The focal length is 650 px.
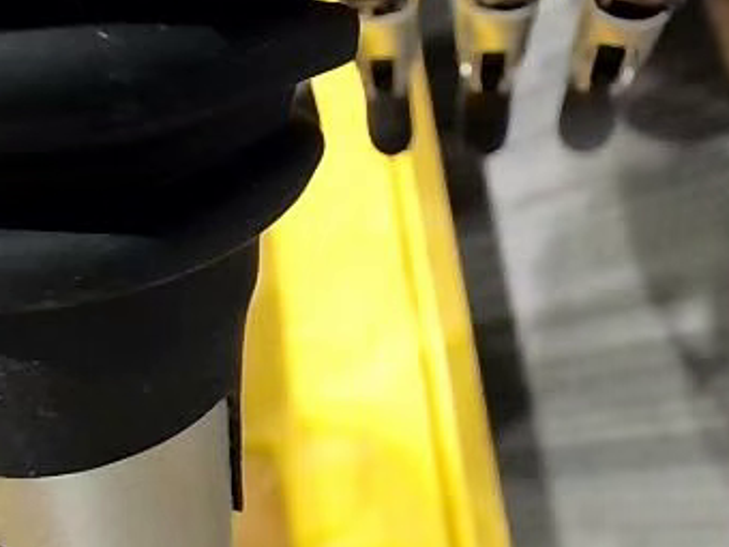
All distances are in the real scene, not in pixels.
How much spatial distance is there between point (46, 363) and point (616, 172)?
562mm

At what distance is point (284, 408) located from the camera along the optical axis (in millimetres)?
507

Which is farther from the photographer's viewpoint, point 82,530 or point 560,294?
point 560,294

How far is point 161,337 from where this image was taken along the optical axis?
7.1 centimetres

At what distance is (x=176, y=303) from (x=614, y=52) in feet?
0.366

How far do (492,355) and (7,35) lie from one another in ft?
1.995

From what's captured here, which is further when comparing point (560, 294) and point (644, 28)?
point (560, 294)

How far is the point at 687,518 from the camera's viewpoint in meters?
0.539

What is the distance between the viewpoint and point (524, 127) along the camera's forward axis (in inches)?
23.69

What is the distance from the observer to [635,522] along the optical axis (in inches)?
22.09

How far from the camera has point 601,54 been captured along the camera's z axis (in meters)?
0.137

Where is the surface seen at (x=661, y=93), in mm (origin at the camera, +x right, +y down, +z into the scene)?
(257, -156, 533)

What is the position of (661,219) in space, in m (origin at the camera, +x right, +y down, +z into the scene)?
(0.256, -0.046, 0.540)

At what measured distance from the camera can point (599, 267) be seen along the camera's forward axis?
1.865 ft

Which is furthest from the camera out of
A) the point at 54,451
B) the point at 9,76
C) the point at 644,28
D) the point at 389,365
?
the point at 389,365

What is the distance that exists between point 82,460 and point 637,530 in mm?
587

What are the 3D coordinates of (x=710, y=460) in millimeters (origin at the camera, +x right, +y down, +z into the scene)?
(283, 151, 528)

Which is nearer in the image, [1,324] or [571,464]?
[1,324]

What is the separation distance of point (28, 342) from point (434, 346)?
0.401 metres

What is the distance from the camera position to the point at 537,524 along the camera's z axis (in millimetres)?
610

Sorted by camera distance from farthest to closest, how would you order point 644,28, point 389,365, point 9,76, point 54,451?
point 389,365
point 644,28
point 54,451
point 9,76

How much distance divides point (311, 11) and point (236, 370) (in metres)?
0.048

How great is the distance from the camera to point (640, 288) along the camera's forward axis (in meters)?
0.551
